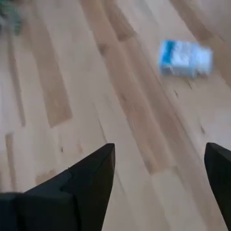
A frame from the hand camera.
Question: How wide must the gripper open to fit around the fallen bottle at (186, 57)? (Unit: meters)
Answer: 0.053 meters

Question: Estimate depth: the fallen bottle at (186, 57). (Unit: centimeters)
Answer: 33.1 centimeters

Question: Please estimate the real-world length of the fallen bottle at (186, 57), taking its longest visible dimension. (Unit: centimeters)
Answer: 8.4 centimeters

